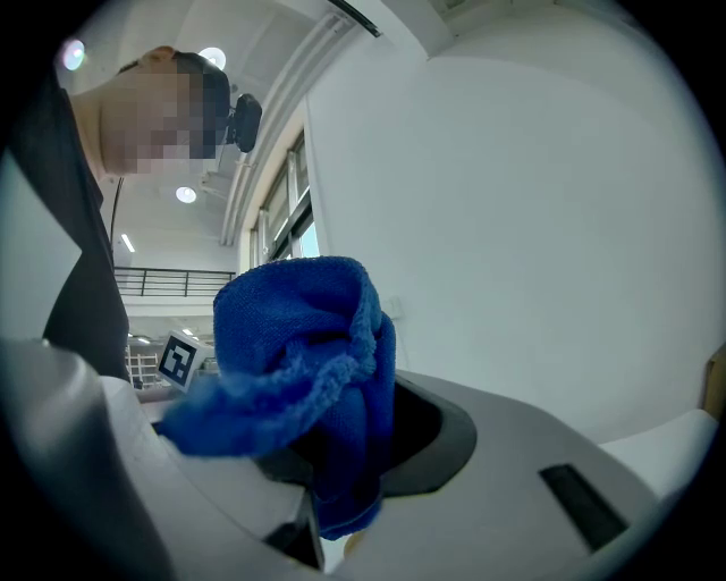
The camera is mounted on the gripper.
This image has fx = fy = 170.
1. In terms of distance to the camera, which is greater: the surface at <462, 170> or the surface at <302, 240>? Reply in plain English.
It's the surface at <302, 240>.
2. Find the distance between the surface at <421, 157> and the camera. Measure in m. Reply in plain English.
0.56 m from the camera.
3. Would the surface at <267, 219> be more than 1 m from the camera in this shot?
Yes
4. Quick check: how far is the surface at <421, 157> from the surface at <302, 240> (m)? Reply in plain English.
approx 1.82 m
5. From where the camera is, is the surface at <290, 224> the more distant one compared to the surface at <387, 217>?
Yes
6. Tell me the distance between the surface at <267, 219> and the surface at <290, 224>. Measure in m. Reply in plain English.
They're about 2.32 m apart.
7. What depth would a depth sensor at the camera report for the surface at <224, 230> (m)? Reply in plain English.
About 4.21 m from the camera.
